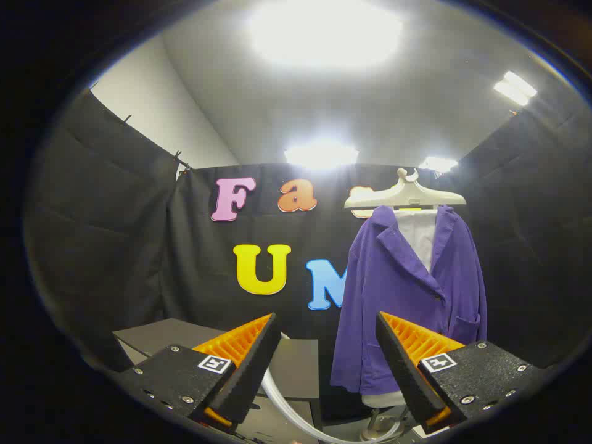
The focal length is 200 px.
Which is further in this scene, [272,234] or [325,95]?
[325,95]

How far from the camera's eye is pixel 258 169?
126.9 centimetres

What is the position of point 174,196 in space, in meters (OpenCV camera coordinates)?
(-0.755, -0.185, 1.081)

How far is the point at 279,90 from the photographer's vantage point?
1638 mm

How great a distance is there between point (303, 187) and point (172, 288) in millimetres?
1028

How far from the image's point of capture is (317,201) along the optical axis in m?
1.188

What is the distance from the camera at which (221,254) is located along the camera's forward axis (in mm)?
1041

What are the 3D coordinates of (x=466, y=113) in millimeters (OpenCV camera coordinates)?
(1936, -1564, 1401)

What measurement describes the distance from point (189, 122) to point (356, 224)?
1.805 m

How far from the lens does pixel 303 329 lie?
0.907 meters

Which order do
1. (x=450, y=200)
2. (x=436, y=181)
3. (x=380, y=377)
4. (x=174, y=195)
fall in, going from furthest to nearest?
(x=436, y=181) → (x=174, y=195) → (x=450, y=200) → (x=380, y=377)

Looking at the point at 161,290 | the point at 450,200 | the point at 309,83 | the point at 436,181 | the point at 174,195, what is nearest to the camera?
the point at 450,200

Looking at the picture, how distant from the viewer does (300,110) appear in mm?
1969

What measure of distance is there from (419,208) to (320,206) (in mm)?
717

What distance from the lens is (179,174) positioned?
1184 mm

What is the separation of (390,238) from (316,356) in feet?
1.227

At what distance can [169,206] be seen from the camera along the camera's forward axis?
1.050 metres

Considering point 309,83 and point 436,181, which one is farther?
point 309,83

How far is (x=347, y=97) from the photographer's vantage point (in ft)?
5.650

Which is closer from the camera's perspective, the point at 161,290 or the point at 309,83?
the point at 161,290

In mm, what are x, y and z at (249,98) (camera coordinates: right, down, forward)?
(-550, -1474, 1715)

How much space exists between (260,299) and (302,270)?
0.288 m

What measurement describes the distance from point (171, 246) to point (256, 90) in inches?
70.14
